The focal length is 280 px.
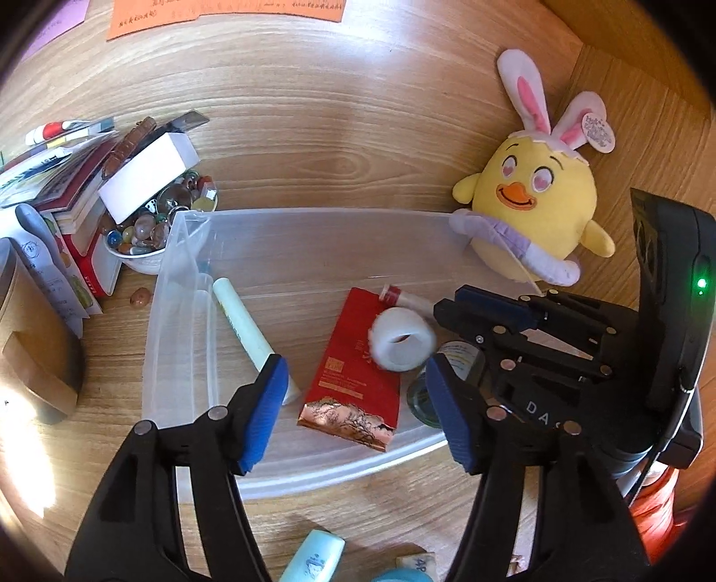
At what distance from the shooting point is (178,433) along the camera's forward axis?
0.067 metres

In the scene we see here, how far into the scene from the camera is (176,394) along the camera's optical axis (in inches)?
4.19

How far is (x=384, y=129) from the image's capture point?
0.252m

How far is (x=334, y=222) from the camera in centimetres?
19.4

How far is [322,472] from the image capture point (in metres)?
0.083

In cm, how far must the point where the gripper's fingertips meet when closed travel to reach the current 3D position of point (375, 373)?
4.5

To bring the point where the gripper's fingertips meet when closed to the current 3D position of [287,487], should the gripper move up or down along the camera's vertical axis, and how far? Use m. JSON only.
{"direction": "down", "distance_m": 0.036}

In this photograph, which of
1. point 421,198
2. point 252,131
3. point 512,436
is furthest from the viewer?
point 421,198

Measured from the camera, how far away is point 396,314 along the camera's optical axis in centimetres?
17.2

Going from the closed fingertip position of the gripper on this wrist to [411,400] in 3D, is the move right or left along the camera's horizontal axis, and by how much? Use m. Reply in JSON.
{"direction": "right", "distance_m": 0.034}

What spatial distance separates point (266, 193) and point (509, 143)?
28.1cm

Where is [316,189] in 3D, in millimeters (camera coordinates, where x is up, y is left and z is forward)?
(109, 45, 285)

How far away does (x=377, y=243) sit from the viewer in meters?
0.224

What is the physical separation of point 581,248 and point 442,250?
0.728 ft

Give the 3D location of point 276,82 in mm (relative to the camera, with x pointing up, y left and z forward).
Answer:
(181, 71, 183)

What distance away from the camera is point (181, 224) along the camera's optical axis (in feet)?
0.471

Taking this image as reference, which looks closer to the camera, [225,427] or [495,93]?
[225,427]

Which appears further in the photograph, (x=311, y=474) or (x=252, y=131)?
(x=252, y=131)

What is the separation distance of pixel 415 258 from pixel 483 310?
4.36 inches

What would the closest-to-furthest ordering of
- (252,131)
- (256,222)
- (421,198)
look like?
(256,222)
(252,131)
(421,198)

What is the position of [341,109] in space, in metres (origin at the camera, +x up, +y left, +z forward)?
(0.172, 0.016, 0.223)

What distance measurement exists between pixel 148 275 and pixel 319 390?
19.1 centimetres

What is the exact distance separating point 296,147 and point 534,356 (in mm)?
260

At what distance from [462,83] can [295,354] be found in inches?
12.48

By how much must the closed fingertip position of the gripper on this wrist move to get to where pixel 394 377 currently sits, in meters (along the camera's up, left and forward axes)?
(-0.022, -0.024, 0.041)

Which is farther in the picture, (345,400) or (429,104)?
(429,104)

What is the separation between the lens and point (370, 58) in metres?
0.186
